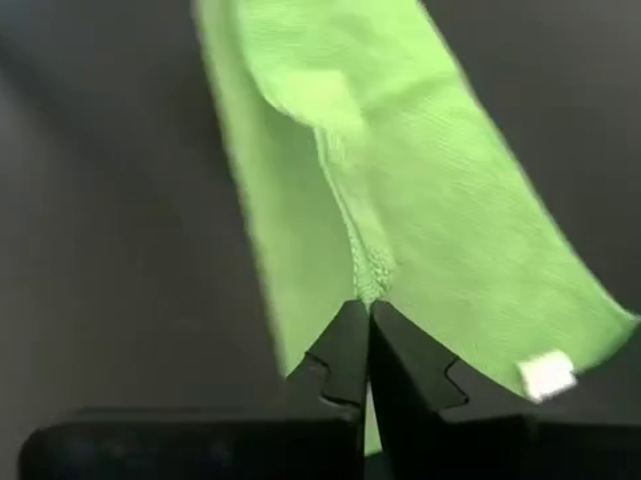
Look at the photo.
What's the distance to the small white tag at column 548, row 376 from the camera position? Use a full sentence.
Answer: The small white tag at column 548, row 376 lies at roughly 21.1 cm from the camera.
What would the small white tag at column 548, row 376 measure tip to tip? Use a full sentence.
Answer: The span of the small white tag at column 548, row 376 along its longest direction is 2.8 cm.
